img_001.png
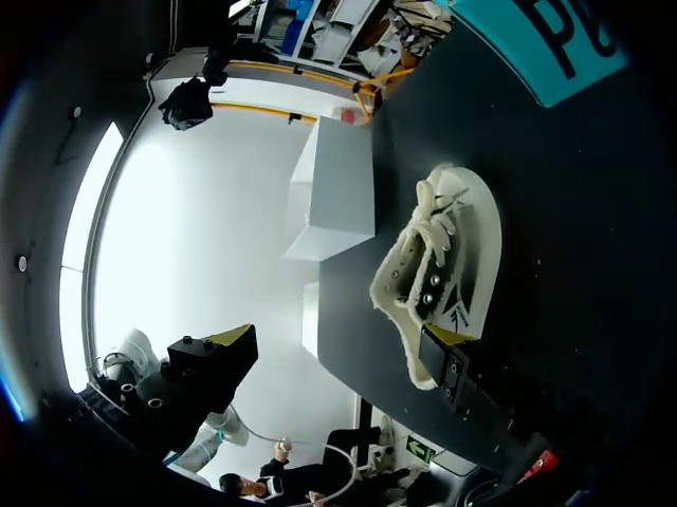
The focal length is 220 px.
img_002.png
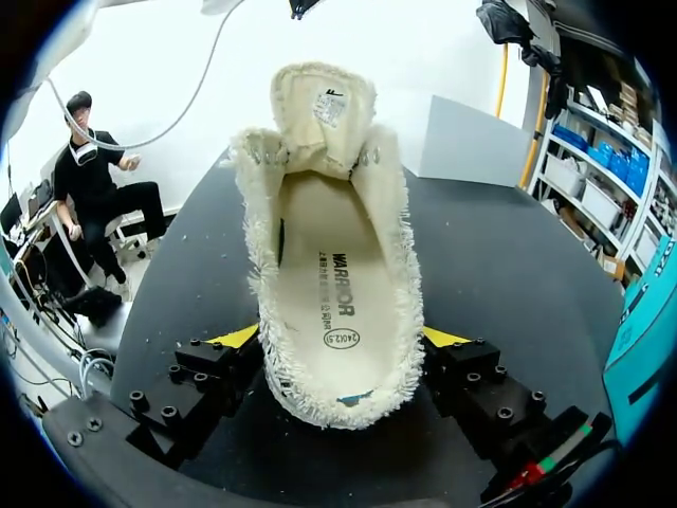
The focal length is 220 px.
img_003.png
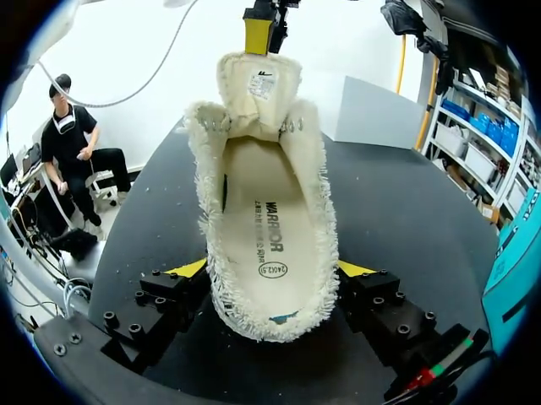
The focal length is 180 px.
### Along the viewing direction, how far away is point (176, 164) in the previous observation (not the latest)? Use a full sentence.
Relative to the camera, point (176, 164) in the previous observation (not the latest) sits at a depth of 127.8 cm.

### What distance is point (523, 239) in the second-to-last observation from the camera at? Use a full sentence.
Point (523, 239) in the second-to-last observation lies at roughly 22.5 cm from the camera.

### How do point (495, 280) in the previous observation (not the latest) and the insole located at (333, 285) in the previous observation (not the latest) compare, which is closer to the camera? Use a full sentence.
Of the insole located at (333, 285) in the previous observation (not the latest) and point (495, 280) in the previous observation (not the latest), the one nearer the lens is the insole located at (333, 285) in the previous observation (not the latest).

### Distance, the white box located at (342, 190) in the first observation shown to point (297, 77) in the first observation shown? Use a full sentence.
Taking depth into account, the white box located at (342, 190) in the first observation shown and point (297, 77) in the first observation shown are 200.5 cm apart.

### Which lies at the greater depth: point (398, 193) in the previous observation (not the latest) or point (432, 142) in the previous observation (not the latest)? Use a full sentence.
Between point (398, 193) in the previous observation (not the latest) and point (432, 142) in the previous observation (not the latest), the object deeper in the scene is point (432, 142) in the previous observation (not the latest).

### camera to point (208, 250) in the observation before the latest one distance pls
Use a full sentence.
Measured from the camera, point (208, 250) in the observation before the latest one is 17.9 cm away.

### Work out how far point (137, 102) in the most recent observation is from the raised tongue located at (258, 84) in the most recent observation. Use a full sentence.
The real-world distance between point (137, 102) in the most recent observation and the raised tongue located at (258, 84) in the most recent observation is approximately 171.9 cm.

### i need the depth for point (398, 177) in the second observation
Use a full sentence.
Point (398, 177) in the second observation sits 10.5 cm from the camera.

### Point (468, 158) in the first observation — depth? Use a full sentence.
The camera sees point (468, 158) in the first observation at a depth of 24.0 cm.

